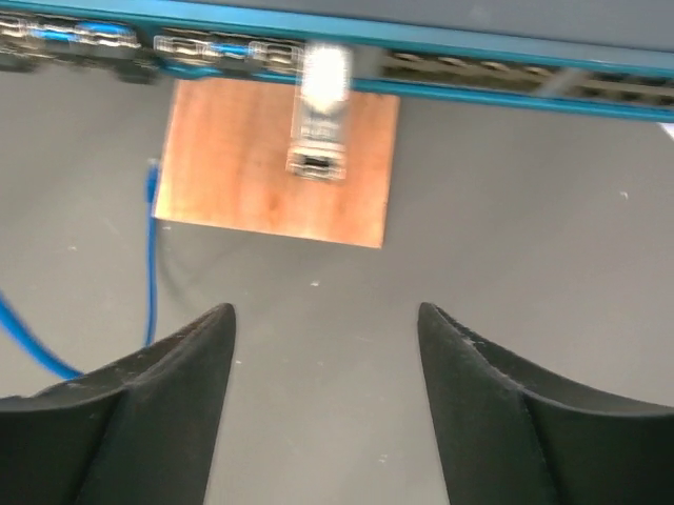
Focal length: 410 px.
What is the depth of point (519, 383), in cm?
8.6
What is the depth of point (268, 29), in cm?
11.8
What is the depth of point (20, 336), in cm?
38.7
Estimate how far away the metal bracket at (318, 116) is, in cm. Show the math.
Physical size ≈ 4.1 cm
Opposite edges: (315, 179), (323, 43)
Apparent size = sqrt((323 - 315)^2 + (179 - 43)^2) = 136 px
Distance = focal length * physical size / apparent size = 410 * 4.1 / 136 = 12.4 cm
